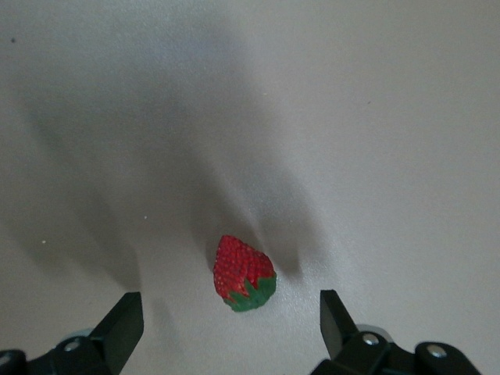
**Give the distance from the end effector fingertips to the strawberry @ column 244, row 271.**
0.029 metres

